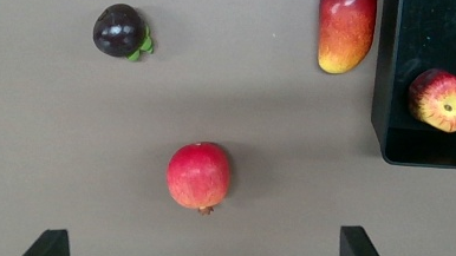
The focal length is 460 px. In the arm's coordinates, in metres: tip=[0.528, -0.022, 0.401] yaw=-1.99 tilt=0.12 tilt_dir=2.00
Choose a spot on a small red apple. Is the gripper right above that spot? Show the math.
Small red apple: pixel (443, 100)
Spot straight below the gripper: (255, 56)
Gap right in the picture ~ 0.207 m
Gap up in the picture ~ -0.041 m
Picture right, in the arm's axes = (cos(yaw), sin(yaw)) = (cos(-1.99), sin(-1.99)) = (-0.407, -0.913)
Picture up, in the arm's axes = (-sin(yaw), cos(yaw)) = (0.913, -0.407)
Move = gap right * picture right + gap up * picture up = 0.207 * (-0.407, -0.913) + (-0.041) * (0.913, -0.407) = (-0.122, -0.172) m
Target = tip + move = (0.528, -0.022) + (-0.122, -0.172) = (0.406, -0.194) m
Distance to move = sqrt((-0.122)**2 + (-0.172)**2) = 0.211 m
Lined up (within 0.02 m)? 0.211 >= 0.02, so no
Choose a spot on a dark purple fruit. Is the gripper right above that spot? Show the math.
Dark purple fruit: pixel (121, 31)
Spot straight below the gripper: (255, 56)
Gap right in the picture ~ -0.149 m
Gap up in the picture ~ 0.039 m
Picture right, in the arm's axes = (cos(yaw), sin(yaw)) = (cos(-1.99), sin(-1.99)) = (-0.407, -0.913)
Picture up, in the arm's axes = (-sin(yaw), cos(yaw)) = (0.913, -0.407)
Move = gap right * picture right + gap up * picture up = -0.149 * (-0.407, -0.913) + 0.039 * (0.913, -0.407) = (0.096, 0.120) m
Target = tip + move = (0.528, -0.022) + (0.096, 0.120) = (0.624, 0.098) m
Distance to move = sqrt(0.096**2 + 0.120**2) = 0.154 m
Lined up (within 0.02 m)? 0.154 >= 0.02, so no
